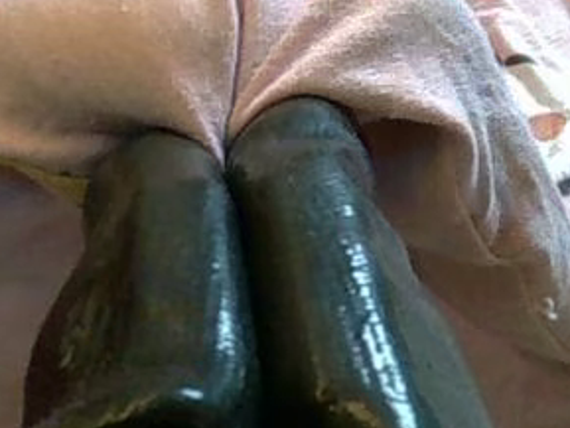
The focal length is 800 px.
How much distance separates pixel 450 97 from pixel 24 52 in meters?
0.05

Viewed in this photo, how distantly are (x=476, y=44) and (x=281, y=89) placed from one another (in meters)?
0.03

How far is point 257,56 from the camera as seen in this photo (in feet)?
0.30

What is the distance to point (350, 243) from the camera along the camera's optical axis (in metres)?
0.07

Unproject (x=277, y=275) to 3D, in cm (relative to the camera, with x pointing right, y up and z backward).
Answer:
(-0.1, -0.5, -6.8)

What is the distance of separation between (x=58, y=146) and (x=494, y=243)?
64 mm

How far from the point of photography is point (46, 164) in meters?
0.09

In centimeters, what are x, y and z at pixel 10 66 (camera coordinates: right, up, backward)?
(-3.1, 1.7, -8.7)

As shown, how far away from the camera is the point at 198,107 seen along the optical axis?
8.5 centimetres

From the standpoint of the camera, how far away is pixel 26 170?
0.09 m

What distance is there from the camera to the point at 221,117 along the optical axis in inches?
3.41

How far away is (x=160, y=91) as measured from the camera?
0.08 meters

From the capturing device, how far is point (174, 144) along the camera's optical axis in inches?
3.28

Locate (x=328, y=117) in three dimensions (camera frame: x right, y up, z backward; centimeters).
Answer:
(0.4, 1.1, -8.9)

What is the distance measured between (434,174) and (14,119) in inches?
2.09

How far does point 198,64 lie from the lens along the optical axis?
8.6 centimetres

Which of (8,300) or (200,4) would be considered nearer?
(200,4)

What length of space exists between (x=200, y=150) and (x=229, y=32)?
1.5 cm

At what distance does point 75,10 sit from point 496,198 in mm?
62
